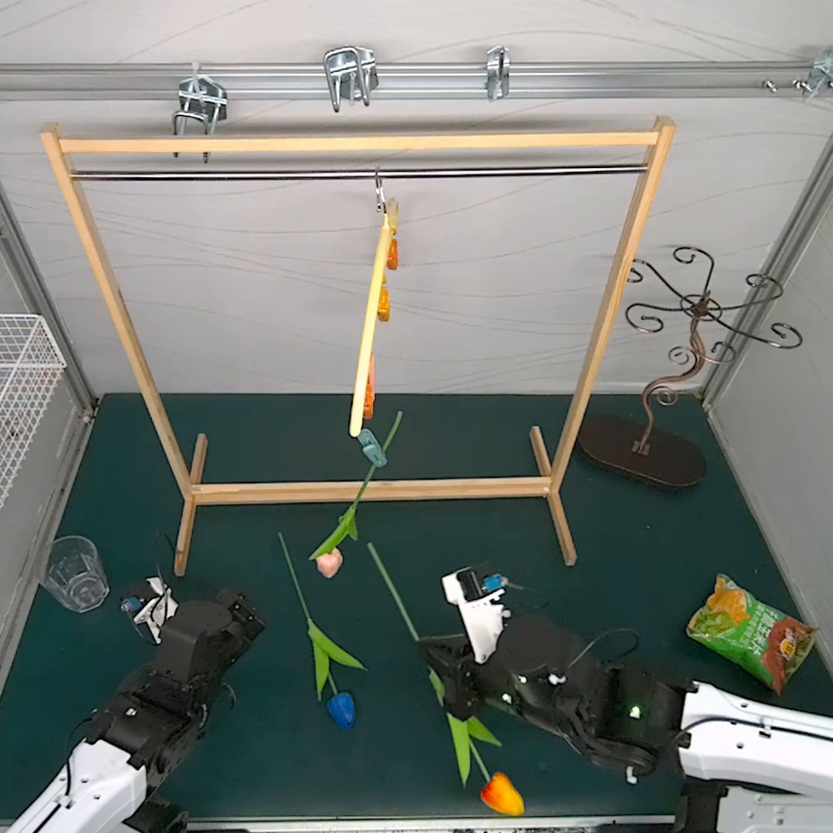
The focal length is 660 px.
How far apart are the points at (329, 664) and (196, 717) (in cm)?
29.0
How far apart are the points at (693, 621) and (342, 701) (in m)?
0.499
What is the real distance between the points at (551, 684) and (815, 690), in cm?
57.7
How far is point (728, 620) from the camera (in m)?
0.908
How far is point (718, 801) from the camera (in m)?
0.658
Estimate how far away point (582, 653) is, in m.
0.554
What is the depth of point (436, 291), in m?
1.134
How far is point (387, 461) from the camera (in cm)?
75.4
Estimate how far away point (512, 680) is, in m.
0.580
